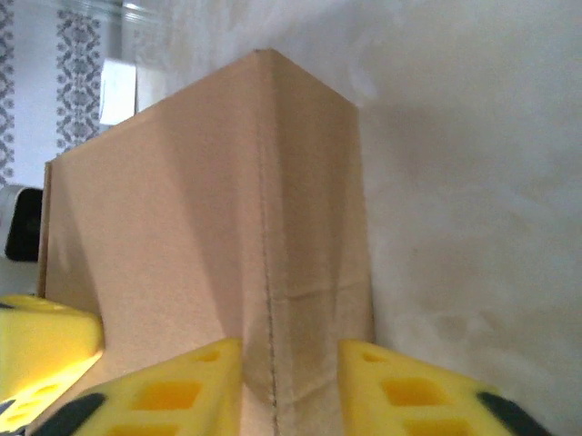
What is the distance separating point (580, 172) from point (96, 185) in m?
0.157

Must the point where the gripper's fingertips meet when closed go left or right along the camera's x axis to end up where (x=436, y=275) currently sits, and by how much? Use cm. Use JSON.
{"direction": "right", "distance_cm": 4.2}

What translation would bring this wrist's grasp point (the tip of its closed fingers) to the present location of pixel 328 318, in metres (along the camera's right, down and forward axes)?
(0.010, -0.009, 0.006)

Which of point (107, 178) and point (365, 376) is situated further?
point (107, 178)

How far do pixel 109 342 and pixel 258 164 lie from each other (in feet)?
0.320

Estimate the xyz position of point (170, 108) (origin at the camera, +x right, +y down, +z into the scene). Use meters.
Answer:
(-0.039, -0.037, 0.116)

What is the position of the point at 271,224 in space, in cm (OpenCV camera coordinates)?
(-0.5, 0.1, 8.8)

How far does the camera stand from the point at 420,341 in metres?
0.108

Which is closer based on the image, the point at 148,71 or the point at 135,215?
the point at 135,215

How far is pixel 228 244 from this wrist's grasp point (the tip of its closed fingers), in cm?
3.4

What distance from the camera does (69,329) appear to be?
0.455 ft

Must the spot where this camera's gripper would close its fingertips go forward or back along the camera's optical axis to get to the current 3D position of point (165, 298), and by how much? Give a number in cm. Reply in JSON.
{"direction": "forward", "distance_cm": 2.0}

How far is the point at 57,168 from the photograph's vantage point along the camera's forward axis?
0.170 meters

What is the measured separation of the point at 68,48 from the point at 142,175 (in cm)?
72.2

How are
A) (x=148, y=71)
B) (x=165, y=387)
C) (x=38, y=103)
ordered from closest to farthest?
1. (x=165, y=387)
2. (x=148, y=71)
3. (x=38, y=103)

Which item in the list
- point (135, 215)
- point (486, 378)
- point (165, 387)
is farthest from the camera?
point (135, 215)

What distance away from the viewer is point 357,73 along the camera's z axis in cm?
13.1

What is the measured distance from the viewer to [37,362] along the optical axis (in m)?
0.132

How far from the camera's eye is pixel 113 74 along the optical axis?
19.85 inches

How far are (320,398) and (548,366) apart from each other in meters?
0.054

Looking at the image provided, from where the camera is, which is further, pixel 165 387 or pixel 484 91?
pixel 484 91

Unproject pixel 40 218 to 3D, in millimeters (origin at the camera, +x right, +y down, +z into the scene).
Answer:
(-145, -2, 205)

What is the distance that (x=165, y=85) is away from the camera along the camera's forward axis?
37.1cm

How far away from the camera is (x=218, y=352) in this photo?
81mm

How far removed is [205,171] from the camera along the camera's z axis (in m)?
0.104
